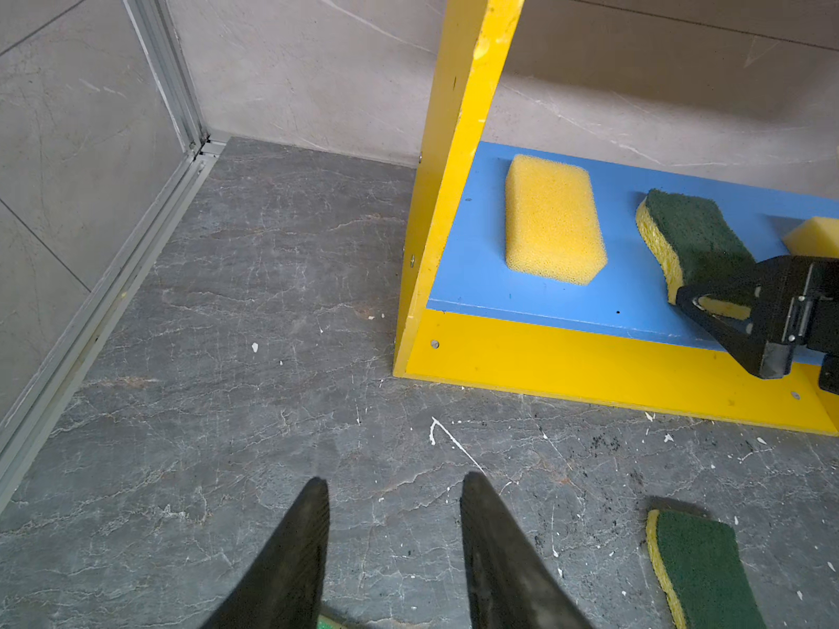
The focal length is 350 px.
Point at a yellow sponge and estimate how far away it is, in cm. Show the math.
Position in the image: (556, 247)
Edge pixels: (505, 219), (598, 219)
Size in pixels = 598 - 505 = 93 px
Actual size ≈ 7.5 cm
Depth = focal length × actual size / size in pixels = 350 × 7.5 / 93 = 28.2 cm
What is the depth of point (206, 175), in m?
0.510
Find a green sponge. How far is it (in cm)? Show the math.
Position in the image: (692, 544)
Edge pixels: (660, 585), (739, 559)
Size in pixels = √((739 - 660)² + (585 - 559)²) = 83 px
Actual size ≈ 7.2 cm
Depth = focal length × actual size / size in pixels = 350 × 7.2 / 83 = 30.4 cm
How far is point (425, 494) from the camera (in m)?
0.324
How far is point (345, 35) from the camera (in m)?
0.465
